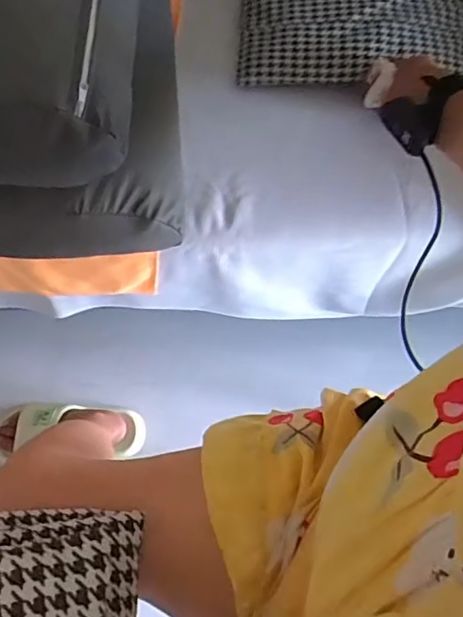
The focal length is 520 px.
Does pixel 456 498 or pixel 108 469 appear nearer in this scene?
pixel 456 498

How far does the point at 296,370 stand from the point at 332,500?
2.443 ft

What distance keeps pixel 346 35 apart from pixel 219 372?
629 millimetres

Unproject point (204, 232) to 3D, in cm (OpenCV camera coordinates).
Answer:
(-3.7, -10.2, 69.3)

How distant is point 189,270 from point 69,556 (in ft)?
1.538

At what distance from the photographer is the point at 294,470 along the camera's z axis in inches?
17.30

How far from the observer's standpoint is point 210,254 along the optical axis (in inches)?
27.76

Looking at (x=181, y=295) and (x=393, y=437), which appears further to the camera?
(x=181, y=295)

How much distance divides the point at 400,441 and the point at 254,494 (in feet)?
0.579

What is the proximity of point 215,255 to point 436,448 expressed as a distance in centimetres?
47.8

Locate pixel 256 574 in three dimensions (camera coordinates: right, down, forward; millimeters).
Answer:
(17, 201, 416)

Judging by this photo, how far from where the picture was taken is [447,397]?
28.3 centimetres

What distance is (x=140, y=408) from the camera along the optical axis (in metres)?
1.014

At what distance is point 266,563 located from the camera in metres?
0.415

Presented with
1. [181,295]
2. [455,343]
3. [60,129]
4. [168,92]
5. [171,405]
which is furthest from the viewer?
[171,405]

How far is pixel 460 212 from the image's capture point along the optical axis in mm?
699

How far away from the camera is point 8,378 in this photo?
3.203ft

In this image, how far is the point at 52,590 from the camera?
1.024 feet

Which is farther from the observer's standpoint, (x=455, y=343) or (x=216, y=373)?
(x=216, y=373)

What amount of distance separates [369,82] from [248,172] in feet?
0.663

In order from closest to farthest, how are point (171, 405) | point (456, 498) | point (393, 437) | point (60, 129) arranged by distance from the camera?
point (456, 498), point (393, 437), point (60, 129), point (171, 405)

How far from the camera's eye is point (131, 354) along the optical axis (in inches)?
39.97

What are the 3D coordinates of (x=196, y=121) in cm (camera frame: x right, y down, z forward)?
(-4.7, -25.2, 68.3)
